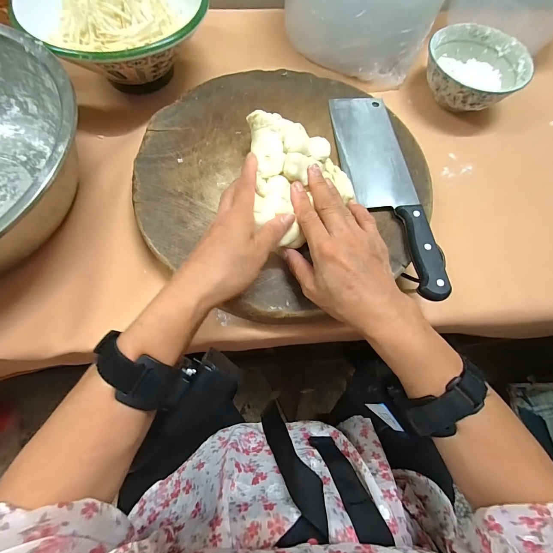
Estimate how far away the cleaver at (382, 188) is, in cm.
34.3
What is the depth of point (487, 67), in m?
0.413
